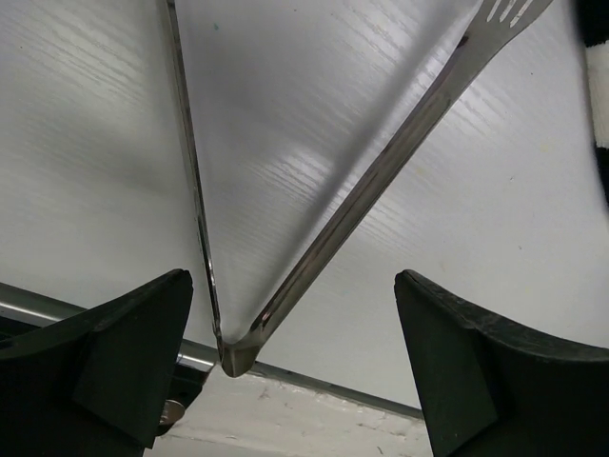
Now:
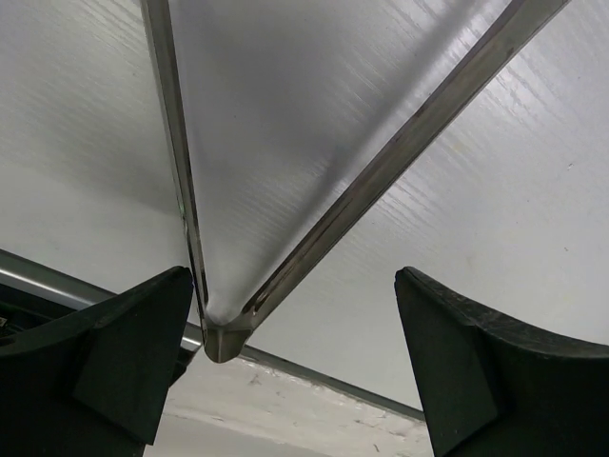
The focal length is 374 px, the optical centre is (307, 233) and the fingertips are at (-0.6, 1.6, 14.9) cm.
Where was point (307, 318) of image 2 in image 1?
[308, 330]
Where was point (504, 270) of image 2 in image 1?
[472, 271]
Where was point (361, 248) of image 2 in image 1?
[349, 263]
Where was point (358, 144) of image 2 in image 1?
[338, 178]
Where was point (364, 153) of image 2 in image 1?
[345, 185]
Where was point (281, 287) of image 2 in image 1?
[284, 302]
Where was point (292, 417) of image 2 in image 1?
[300, 427]
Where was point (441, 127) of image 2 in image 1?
[405, 159]
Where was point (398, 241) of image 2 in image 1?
[380, 254]
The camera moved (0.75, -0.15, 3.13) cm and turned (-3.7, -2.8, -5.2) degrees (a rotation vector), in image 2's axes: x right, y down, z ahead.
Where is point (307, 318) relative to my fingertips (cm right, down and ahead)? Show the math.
Match in image 1: (308, 330)
Lens distortion: small
With the camera's turn undone = (308, 330) rotated by (3.7, 2.8, 5.2) degrees = (319, 305)
Disparity in y = 305 - 318 = -13 px
Pixels from centre = 305 - 233 = 72 px
Depth = (focal length × move down - pixels from centre × move ahead) / disparity = (374 × (-0.15) - 72 × 3.13) / (-13) = (-56.1 - 225.36) / (-13) = -281.46 / (-13) = 21.7 cm
Right of the camera = (x - centre x) × depth / focal length = (307 - 307) × 21.7 / 374 = 0.0 cm
Down from the camera = (y - centre y) × depth / focal length = (318 - 233) × 21.7 / 374 = 4.9 cm
From the fingertips = (right, down, depth) - fingertips = (0.0, 4.9, 21.7) - (-0.6, 1.6, 14.9) = (0.6, 3.3, 6.8) cm
Between the fingers? no
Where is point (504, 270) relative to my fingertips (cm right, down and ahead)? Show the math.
Match in image 1: (472, 271)
Lens distortion: small
With the camera's turn undone = (472, 271) rotated by (3.7, 2.8, 5.2) degrees = (490, 263)
Disparity in x = 490 - 504 = -14 px
Pixels from centre = 490 - 307 = 183 px
Depth = (focal length × move right - pixels from centre × move ahead) / disparity = (374 × 0.75 - 183 × 3.13) / (-14) = (280.5 - 572.79) / (-14) = -292.29 / (-14) = 20.9 cm
Right of the camera ≈ 11.2 cm
Down from the camera ≈ 2.1 cm
From the fingertips = (right, down, depth) - fingertips = (11.2, 2.1, 20.9) - (-0.6, 1.6, 14.9) = (11.8, 0.5, 6.0) cm
Between the fingers? no
